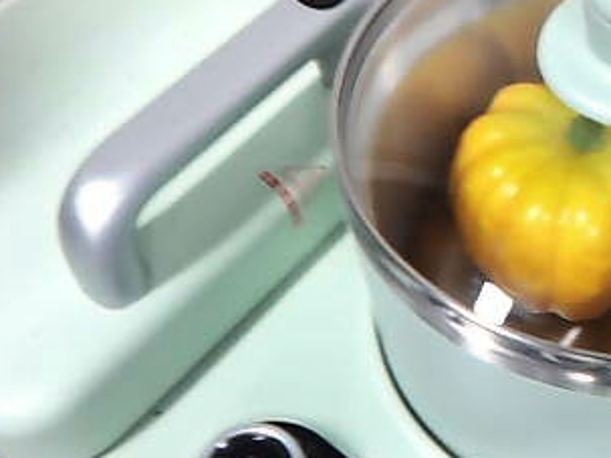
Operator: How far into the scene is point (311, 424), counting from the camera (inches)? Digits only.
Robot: 11.3
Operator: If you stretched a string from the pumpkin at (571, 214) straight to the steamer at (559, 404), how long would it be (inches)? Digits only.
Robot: 2.9
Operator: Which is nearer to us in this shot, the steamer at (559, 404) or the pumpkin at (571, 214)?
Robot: steamer
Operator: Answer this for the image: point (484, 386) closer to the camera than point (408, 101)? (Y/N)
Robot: Y.
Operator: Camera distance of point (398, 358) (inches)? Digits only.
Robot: 10.3
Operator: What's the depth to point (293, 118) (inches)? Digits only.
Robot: 12.4
